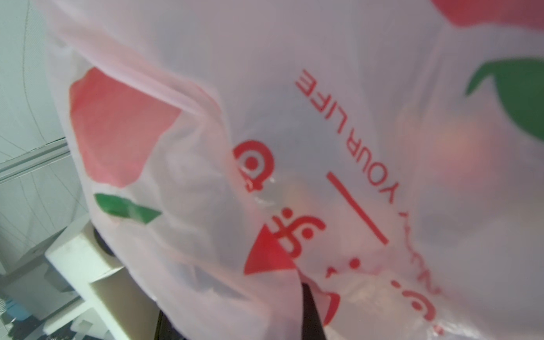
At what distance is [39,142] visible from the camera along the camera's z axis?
655 mm

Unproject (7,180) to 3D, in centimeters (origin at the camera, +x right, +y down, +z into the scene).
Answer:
(-59.3, 1.8, 64.4)

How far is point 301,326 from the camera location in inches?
3.22

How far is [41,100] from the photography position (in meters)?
0.582

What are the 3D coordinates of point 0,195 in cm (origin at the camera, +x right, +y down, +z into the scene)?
(-59.5, 5.0, 63.5)

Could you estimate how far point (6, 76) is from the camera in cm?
49.5

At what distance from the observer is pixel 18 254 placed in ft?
2.074

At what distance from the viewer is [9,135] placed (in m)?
0.594

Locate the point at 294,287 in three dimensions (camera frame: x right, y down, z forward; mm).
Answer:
(9, 39, 98)

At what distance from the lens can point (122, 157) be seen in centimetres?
10.8

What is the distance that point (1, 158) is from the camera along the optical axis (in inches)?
24.37

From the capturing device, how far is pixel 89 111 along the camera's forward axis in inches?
4.13
